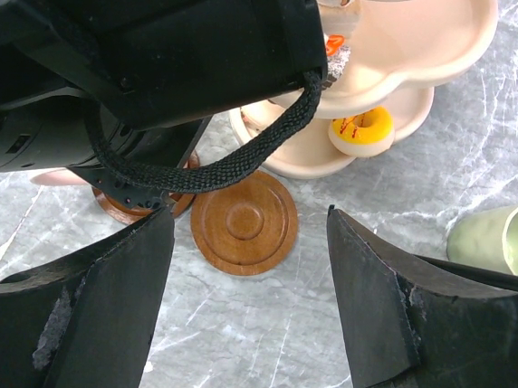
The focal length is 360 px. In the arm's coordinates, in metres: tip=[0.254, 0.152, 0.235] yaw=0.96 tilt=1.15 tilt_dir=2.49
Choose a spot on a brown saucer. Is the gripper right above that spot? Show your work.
Brown saucer: at (244, 223)
Where the gripper would land: (240, 248)
Offset right in the image ≈ 0.004 m
Offset up in the image ≈ 0.024 m
Image right, in the arm's axes = (cos(yaw), sin(yaw)) = (cos(0.96), sin(0.96)) = (0.574, 0.819)
Image up, in the arm's axes = (-sin(yaw), cos(yaw)) = (-0.819, 0.574)
Move = offset right × image right + offset up × image up = 0.004 × (0.574, 0.819) + 0.024 × (-0.819, 0.574) = (-0.017, 0.017) m
New position = tip + move = (0.254, 0.152) + (-0.017, 0.017) = (0.237, 0.169) m
Length of the move = √((-0.017)² + 0.017²) = 0.024 m
Lined up (within 0.02 m)? 0.024 ≥ 0.02, so no
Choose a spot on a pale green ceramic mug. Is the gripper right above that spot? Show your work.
Pale green ceramic mug: at (502, 241)
Where the gripper would land: (240, 248)
Offset right in the image ≈ 0.227 m
Offset up in the image ≈ 0.004 m
Image right, in the arm's axes = (cos(yaw), sin(yaw)) = (cos(0.96), sin(0.96)) = (0.574, 0.819)
Image up, in the arm's axes = (-sin(yaw), cos(yaw)) = (-0.819, 0.574)
Move = offset right × image right + offset up × image up = 0.227 × (0.574, 0.819) + 0.004 × (-0.819, 0.574) = (0.127, 0.188) m
New position = tip + move = (0.254, 0.152) + (0.127, 0.188) = (0.381, 0.340) m
Length of the move = √(0.127² + 0.188²) = 0.227 m
Lined up (within 0.02 m)? 0.227 ≥ 0.02, so no
